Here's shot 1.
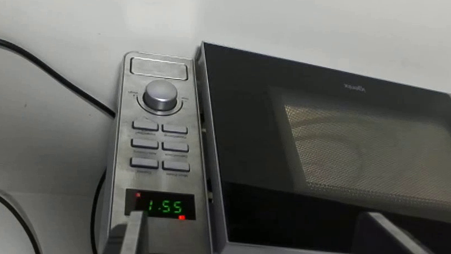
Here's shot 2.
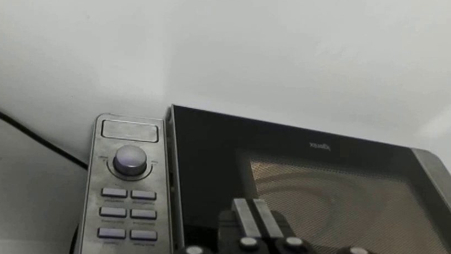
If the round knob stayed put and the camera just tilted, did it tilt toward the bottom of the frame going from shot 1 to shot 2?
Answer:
no
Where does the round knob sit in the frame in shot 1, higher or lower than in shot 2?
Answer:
higher
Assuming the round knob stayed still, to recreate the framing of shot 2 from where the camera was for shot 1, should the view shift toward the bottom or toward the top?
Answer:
toward the top
